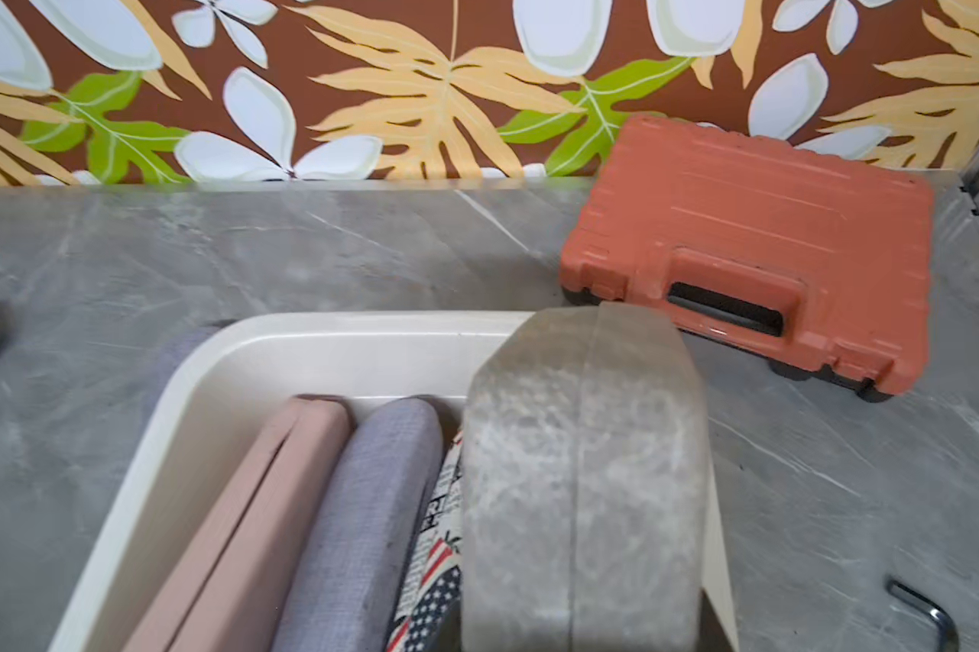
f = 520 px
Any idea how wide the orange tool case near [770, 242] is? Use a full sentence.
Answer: To fit around the orange tool case near [770, 242], the fingers should spread 25.8cm.
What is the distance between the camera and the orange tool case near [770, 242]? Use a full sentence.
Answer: The camera sees the orange tool case near [770, 242] at a depth of 39.9cm.
